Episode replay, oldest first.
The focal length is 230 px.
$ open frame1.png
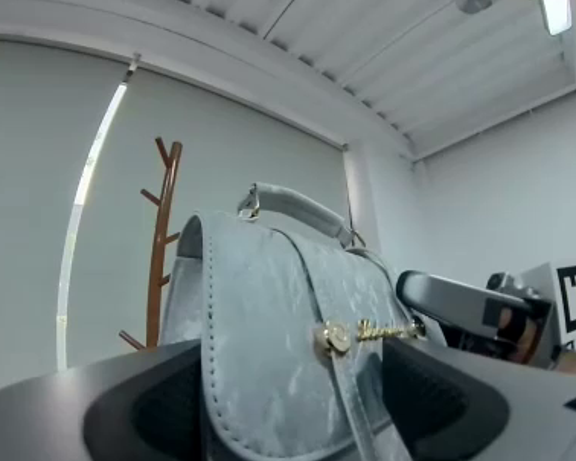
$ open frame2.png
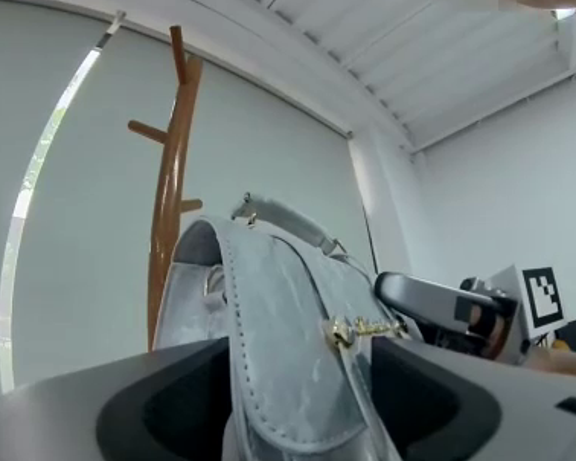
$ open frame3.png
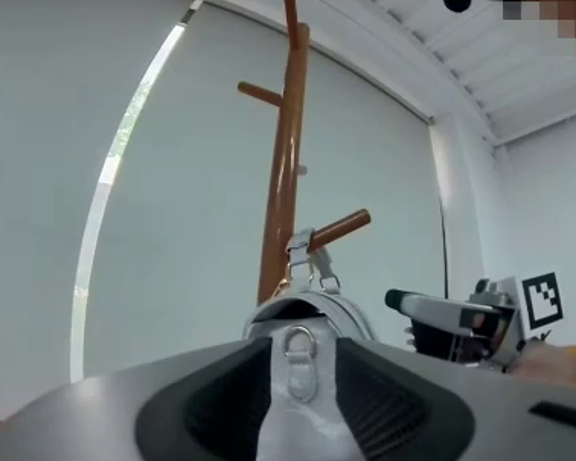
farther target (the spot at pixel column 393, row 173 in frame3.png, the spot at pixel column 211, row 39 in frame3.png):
spot at pixel column 393, row 173 in frame3.png
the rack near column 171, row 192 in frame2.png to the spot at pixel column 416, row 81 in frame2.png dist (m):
2.2
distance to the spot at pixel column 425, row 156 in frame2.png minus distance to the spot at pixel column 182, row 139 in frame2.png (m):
1.9
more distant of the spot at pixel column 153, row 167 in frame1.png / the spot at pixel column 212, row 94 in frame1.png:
spot at pixel column 212, row 94 in frame1.png
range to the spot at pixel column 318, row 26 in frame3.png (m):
1.0
